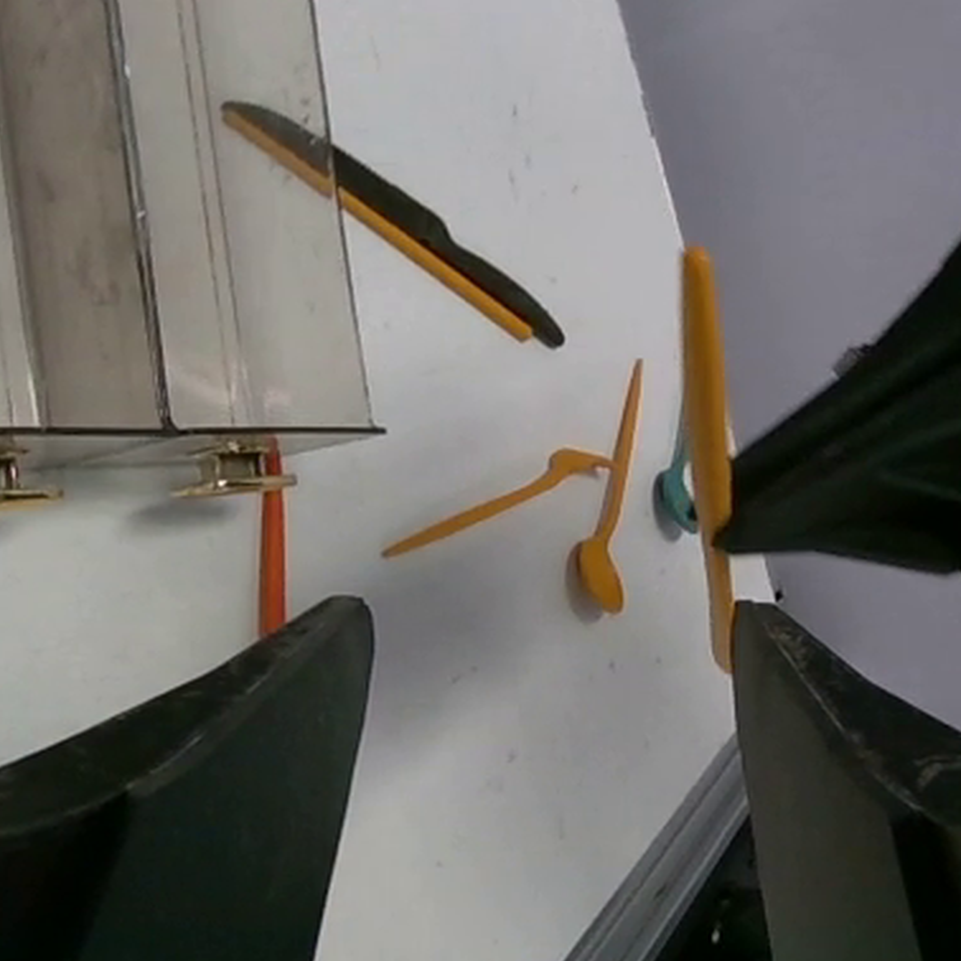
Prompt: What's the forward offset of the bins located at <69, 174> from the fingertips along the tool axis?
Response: 178 mm.

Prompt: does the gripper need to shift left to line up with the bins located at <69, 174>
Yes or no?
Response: Yes.

